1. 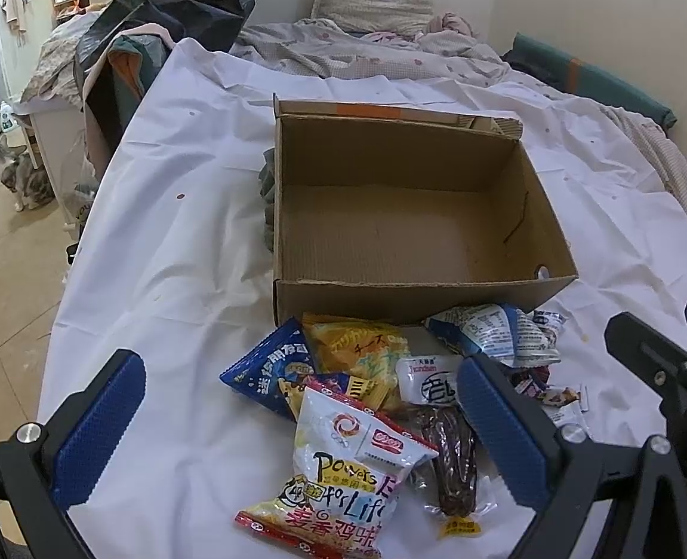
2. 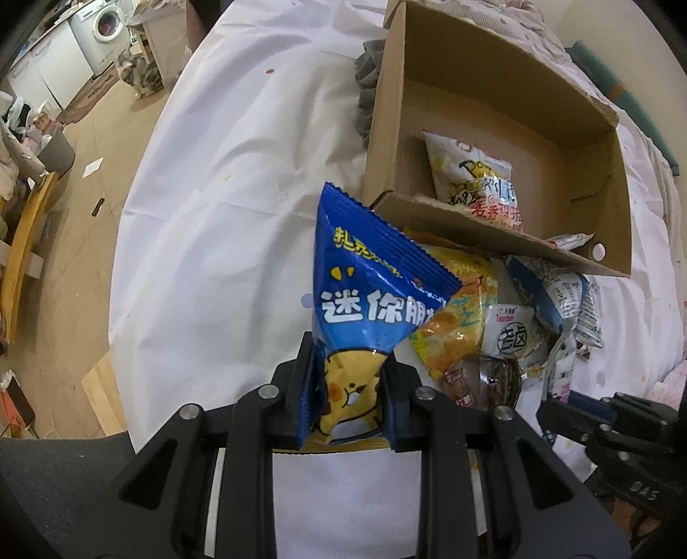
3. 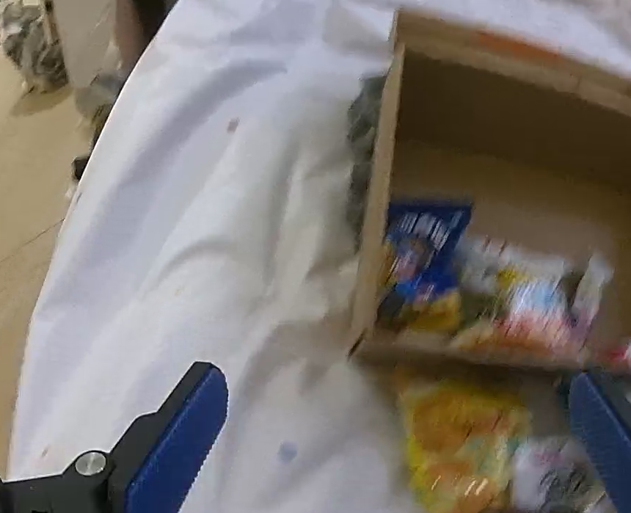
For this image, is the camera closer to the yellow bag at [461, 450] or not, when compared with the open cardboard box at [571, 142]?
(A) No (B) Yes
B
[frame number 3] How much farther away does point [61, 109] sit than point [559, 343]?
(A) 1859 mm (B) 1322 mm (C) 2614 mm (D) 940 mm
D
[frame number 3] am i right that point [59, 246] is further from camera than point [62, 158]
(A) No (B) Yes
A
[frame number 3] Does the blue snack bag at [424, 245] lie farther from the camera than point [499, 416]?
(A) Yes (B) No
A
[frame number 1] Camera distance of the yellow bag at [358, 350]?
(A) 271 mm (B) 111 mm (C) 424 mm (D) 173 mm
A
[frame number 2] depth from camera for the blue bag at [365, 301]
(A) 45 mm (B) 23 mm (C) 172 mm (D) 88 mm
D
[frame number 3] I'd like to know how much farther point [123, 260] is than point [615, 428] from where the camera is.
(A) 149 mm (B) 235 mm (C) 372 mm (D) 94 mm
B
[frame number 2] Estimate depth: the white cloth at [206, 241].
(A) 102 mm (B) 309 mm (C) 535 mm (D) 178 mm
D
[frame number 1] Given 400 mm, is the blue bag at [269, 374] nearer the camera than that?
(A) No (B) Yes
B
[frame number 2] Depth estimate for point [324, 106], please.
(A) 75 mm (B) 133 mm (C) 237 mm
C
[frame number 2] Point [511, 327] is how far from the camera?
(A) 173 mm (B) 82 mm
A
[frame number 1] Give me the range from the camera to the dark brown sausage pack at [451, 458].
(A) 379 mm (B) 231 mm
B
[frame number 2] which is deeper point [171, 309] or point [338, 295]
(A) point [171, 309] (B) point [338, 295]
A
